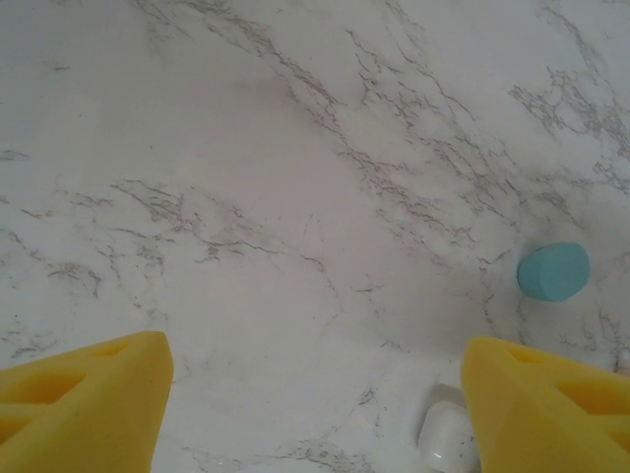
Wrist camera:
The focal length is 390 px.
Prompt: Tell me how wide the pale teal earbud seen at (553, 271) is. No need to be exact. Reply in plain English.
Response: Maybe 6 cm.

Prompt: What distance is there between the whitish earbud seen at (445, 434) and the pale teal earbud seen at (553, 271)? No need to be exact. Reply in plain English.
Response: Around 15 cm.

